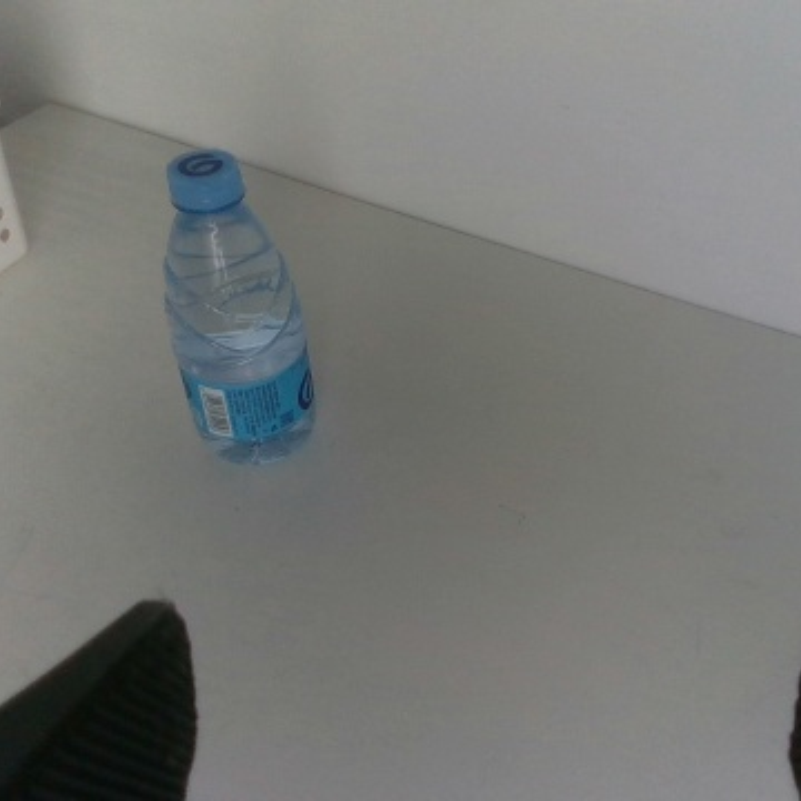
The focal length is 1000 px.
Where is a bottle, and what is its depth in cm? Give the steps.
Position in the image: (230, 299)
Edges: (169, 320), (295, 293)
Size in the image = √((295 − 169)² + (320 − 293)²) = 129 px
Real size ≈ 6.1 cm
Depth = focal length × real size / size in the image = 1000 × 6.1 / 129 = 47.3 cm
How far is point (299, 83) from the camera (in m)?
0.678
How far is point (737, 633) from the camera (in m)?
0.461
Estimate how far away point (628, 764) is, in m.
0.413
